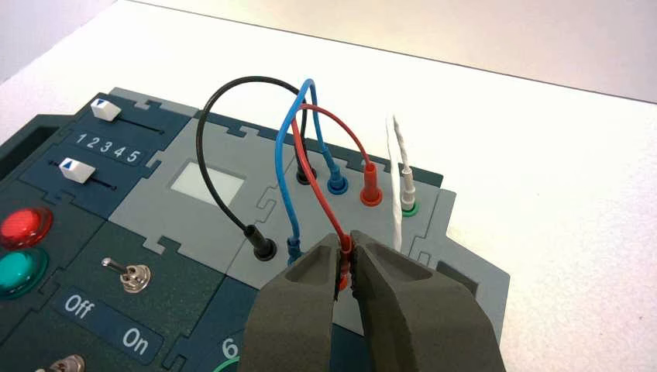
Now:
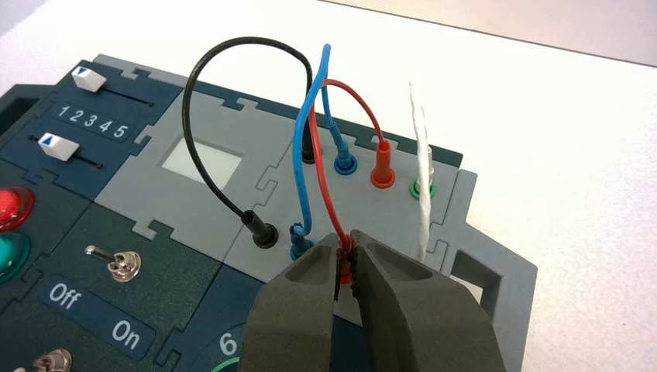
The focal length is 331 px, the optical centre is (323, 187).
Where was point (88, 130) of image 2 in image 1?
[104, 155]
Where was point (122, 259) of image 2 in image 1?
[133, 271]
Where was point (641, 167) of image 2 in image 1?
[611, 187]
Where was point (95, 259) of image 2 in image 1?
[109, 271]
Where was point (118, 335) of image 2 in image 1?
[129, 341]
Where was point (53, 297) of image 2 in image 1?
[68, 307]
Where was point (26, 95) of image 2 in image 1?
[48, 124]
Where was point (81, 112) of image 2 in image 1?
[98, 139]
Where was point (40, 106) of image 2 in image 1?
[60, 134]
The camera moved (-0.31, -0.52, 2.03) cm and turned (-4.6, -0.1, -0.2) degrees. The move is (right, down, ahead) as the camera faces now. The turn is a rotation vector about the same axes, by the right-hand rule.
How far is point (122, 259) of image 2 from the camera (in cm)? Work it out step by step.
Match in image 1: (133, 271)
Lens distortion: small
With the camera's turn undone = (133, 271) rotated by (4.6, 0.1, 0.2) degrees = (137, 243)
Disparity in y = 243 - 259 = -16 px
Pixels from centre = 243 - 187 = 56 px
Depth = (focal length * move down - pixels from centre * move ahead) / disparity = (331 * (-0.52) - 56 * 2.03) / (-16) = (-172.12 - 113.68) / (-16) = -285.8 / (-16) = 17.9 cm
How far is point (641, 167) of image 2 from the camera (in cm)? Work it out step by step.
Match in image 1: (611, 187)
Lens distortion: small
With the camera's turn undone = (611, 187) rotated by (4.6, 0.1, 0.2) degrees = (613, 161)
Disparity in x = 613 - 641 = -28 px
Pixels from centre = 613 - 323 = 290 px
Depth = (focal length * move right - pixels from centre * move ahead) / disparity = (331 * (-0.31) - 290 * 2.03) / (-28) = (-102.61 - 588.7) / (-28) = -691.31 / (-28) = 24.7 cm
